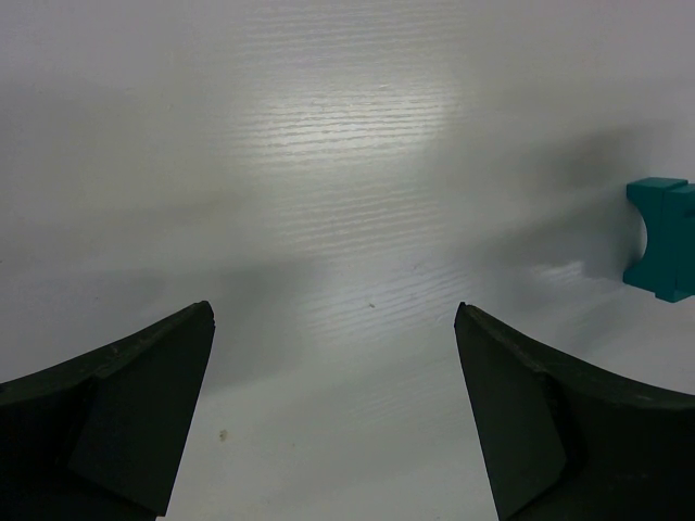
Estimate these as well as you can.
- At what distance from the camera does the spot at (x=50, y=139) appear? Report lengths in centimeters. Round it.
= 17
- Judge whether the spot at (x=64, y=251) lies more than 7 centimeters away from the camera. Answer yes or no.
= Yes.
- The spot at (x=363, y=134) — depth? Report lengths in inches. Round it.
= 8
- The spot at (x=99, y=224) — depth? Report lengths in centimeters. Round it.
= 18
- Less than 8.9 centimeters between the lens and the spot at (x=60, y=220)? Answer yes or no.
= No.
